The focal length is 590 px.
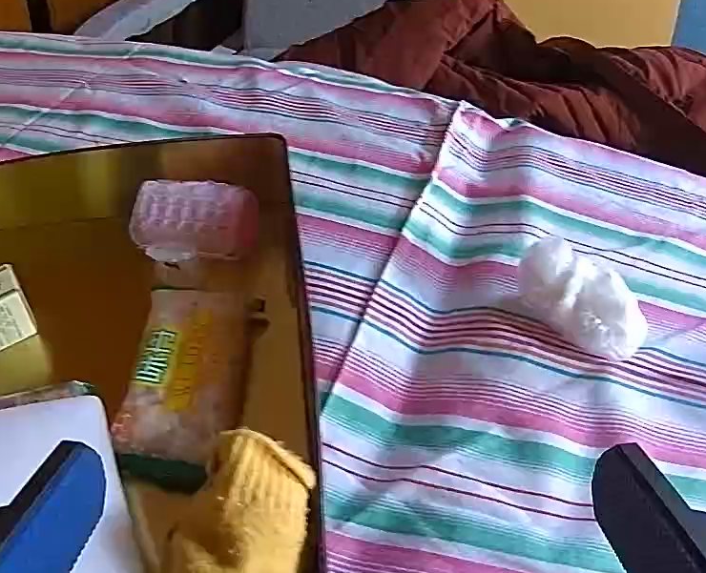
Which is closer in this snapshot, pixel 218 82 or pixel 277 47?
pixel 218 82

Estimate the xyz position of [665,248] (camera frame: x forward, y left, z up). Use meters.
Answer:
(0.357, -0.211, 0.025)

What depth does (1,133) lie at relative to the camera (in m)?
0.443

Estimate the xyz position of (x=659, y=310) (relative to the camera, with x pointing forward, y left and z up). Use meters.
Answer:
(0.317, -0.183, -0.015)

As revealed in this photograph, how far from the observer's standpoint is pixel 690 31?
2.521 ft

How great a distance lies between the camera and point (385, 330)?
300mm

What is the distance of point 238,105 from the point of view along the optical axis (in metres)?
0.461

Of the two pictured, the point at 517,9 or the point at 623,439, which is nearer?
the point at 623,439

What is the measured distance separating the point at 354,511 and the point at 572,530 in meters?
0.093

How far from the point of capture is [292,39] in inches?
39.67

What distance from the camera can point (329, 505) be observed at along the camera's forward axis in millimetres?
234

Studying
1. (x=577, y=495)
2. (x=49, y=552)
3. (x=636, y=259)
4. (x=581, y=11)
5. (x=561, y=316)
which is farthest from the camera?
(x=581, y=11)

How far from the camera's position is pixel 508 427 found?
256mm

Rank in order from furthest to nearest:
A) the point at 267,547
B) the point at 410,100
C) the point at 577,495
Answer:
the point at 410,100, the point at 577,495, the point at 267,547

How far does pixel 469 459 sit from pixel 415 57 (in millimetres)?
444

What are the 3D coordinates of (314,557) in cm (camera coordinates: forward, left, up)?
(16.5, 1.2, -8.2)

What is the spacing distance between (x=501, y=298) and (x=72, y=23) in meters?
1.257

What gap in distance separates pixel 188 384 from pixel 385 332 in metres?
0.106

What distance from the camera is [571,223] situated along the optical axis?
0.367 meters

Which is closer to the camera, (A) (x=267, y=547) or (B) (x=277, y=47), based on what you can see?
(A) (x=267, y=547)

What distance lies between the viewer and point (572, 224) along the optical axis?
1.205ft

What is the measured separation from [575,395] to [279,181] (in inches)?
7.82

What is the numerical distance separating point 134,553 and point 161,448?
2.16 inches
